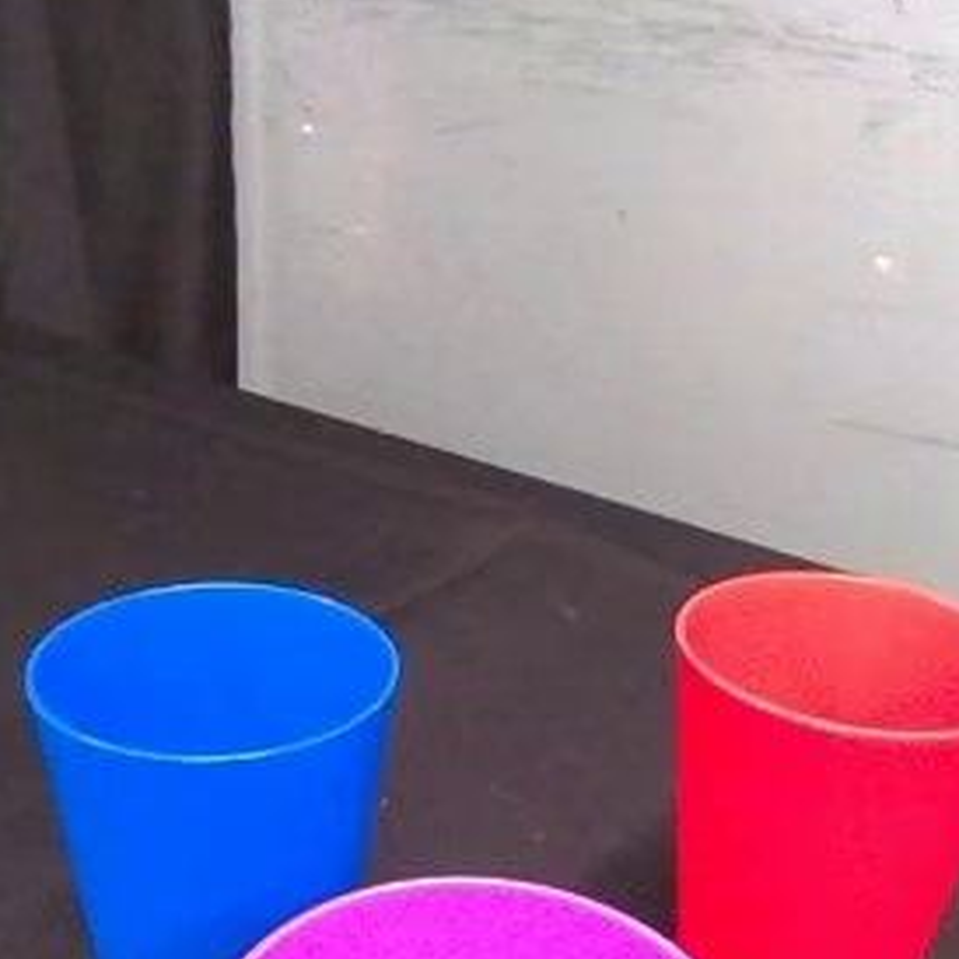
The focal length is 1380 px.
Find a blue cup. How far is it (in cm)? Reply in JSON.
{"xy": [211, 715], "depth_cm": 27.4}
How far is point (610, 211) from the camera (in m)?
0.802
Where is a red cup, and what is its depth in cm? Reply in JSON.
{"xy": [873, 761], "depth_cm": 22.3}
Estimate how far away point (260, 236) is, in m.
0.976
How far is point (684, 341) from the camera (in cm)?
80.1
